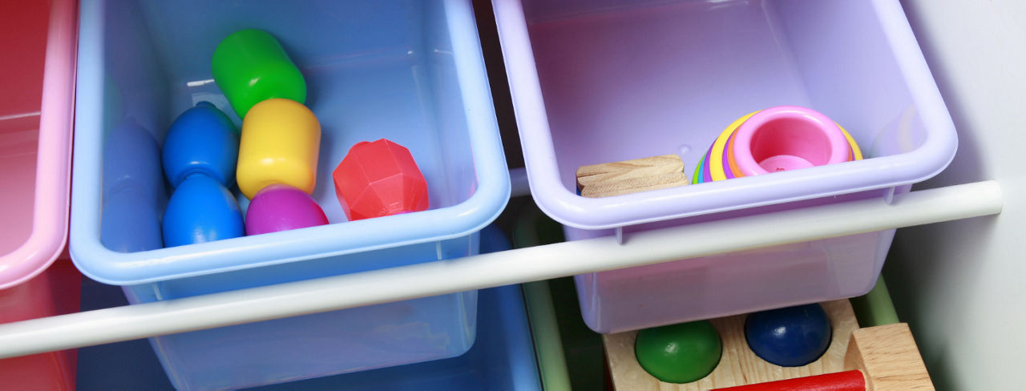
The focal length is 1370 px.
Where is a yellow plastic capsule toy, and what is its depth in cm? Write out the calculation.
Pixel: (278, 147)
Endpoints: (252, 198), (295, 101)
Span in the image = √((295 − 252)² + (198 − 101)²) = 106 px
Real span ≈ 5.7 cm
Depth = focal length × real span / span in the image = 1370 × 5.7 / 106 = 73.7 cm
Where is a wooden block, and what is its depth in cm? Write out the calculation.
Pixel: (634, 185)
Endpoints: (581, 193), (686, 178)
Span in the image = √((686 − 581)² + (193 − 178)²) = 106 px
Real span ≈ 5.3 cm
Depth = focal length × real span / span in the image = 1370 × 5.3 / 106 = 68.5 cm
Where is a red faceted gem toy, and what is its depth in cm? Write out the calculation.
Pixel: (378, 181)
Endpoints: (332, 176), (427, 185)
Span in the image = √((427 − 332)² + (185 − 176)²) = 95 px
Real span ≈ 4.9 cm
Depth = focal length × real span / span in the image = 1370 × 4.9 / 95 = 70.7 cm
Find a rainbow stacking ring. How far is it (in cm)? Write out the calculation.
Pixel: (777, 145)
Endpoints: (700, 159), (849, 135)
Span in the image = √((849 − 700)² + (159 − 135)²) = 151 px
Real span ≈ 7.7 cm
Depth = focal length × real span / span in the image = 1370 × 7.7 / 151 = 69.9 cm
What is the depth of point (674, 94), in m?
0.785
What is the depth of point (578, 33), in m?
0.814
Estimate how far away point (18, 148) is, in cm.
77.5
